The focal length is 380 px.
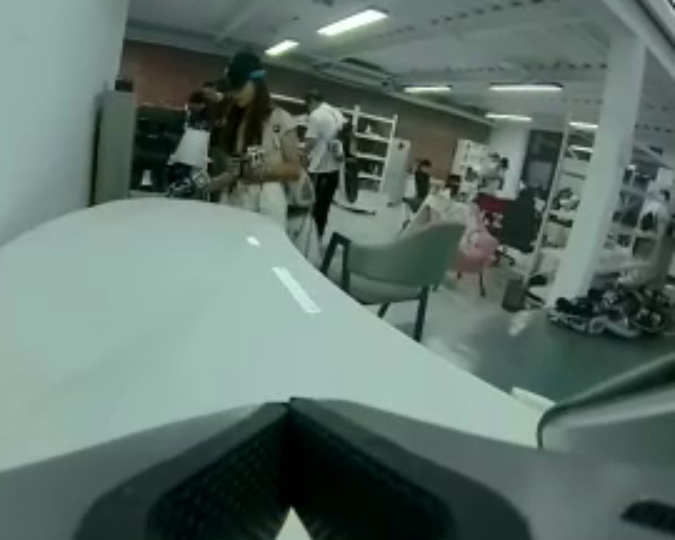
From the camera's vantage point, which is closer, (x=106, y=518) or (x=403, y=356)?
(x=106, y=518)

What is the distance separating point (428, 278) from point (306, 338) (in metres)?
1.08

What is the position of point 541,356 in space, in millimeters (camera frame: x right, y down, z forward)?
(1284, 560, 2296)

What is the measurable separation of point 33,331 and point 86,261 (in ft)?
0.66

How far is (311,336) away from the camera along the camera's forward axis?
472 mm

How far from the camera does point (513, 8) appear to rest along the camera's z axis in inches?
119.49

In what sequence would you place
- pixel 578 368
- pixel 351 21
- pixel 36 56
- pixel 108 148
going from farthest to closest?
pixel 351 21 → pixel 578 368 → pixel 108 148 → pixel 36 56

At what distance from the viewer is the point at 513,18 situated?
121.52 inches

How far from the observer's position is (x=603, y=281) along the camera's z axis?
3.80m

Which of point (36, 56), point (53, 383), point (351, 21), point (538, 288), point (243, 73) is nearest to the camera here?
point (53, 383)

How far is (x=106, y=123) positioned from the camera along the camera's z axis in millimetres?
1240

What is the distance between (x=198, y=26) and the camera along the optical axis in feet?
13.70

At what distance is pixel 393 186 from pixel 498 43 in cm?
228.7

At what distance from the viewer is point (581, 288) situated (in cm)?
312.7

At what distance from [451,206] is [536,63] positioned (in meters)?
2.59

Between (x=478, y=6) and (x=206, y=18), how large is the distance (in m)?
3.43

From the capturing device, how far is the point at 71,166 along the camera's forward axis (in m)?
0.92

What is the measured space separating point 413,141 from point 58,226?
5076mm

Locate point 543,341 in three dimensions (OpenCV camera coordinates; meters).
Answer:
(1.420, 0.511, 2.511)

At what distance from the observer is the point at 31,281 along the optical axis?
0.39 metres

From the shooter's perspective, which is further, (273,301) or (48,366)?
(273,301)

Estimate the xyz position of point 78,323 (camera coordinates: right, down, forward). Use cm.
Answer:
(-27.6, 6.6, 35.3)

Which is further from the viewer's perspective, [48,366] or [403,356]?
[403,356]
